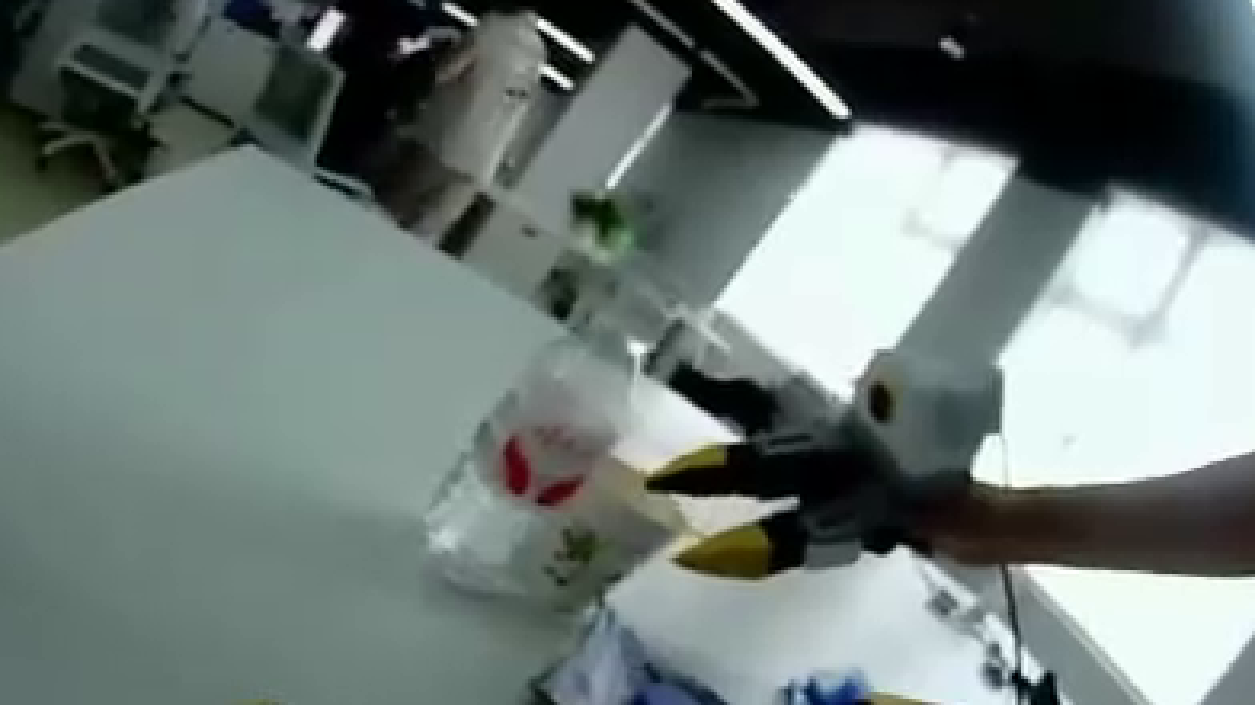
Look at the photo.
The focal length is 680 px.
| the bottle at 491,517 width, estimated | 5.9 centimeters. |
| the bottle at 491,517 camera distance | 33.8 centimeters. |
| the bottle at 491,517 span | 15.6 centimeters. |
